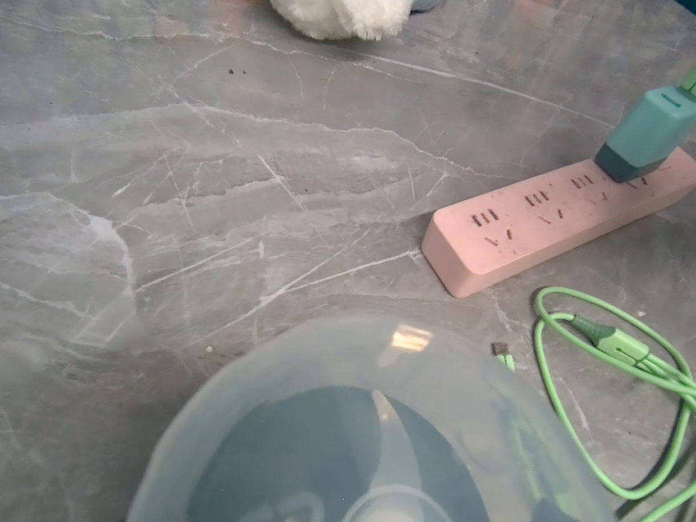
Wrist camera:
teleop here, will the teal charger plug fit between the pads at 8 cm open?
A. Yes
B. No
A
